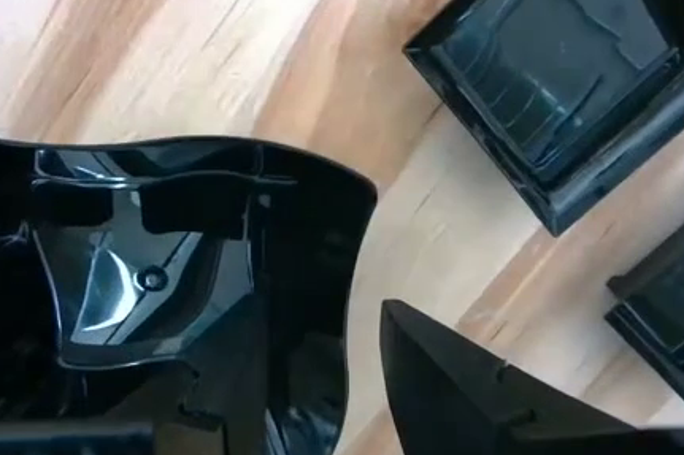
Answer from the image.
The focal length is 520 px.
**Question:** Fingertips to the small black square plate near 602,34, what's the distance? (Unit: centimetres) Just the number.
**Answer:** 8.8

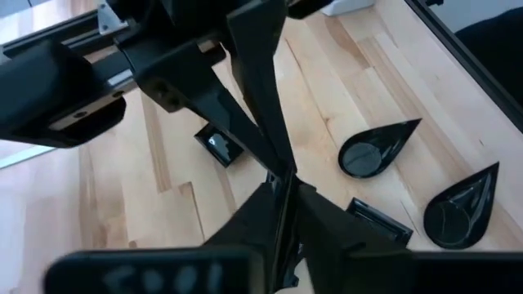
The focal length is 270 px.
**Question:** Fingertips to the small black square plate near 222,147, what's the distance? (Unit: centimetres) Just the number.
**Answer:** 22.1

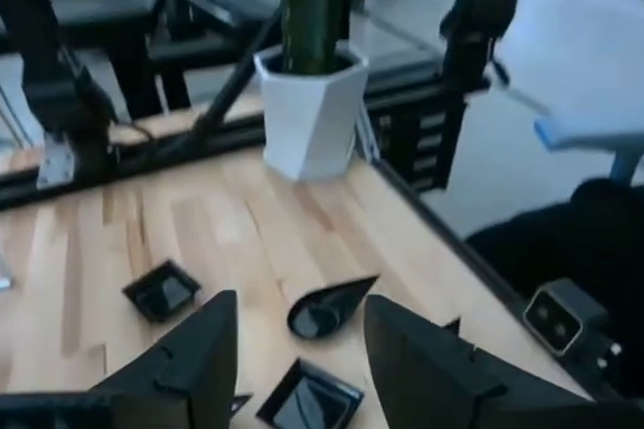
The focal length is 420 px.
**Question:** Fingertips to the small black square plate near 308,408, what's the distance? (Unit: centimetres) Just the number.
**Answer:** 24.5

